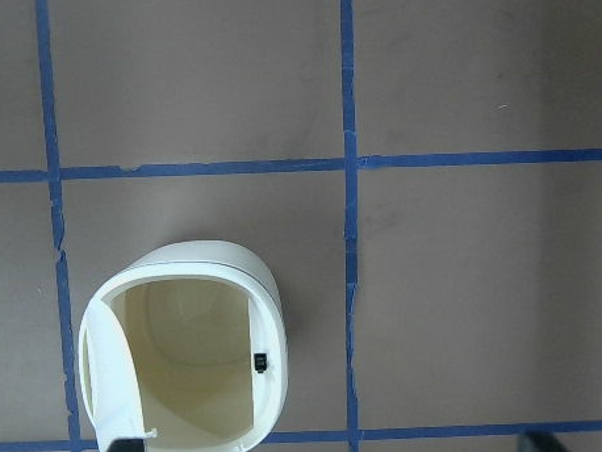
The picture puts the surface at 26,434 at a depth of 52.9 centimeters.
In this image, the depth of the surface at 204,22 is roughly 47.9 centimeters.
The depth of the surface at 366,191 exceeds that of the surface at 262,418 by 12.3 centimeters.
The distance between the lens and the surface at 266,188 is 50.2 centimeters.
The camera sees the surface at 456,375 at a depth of 53.3 centimeters.
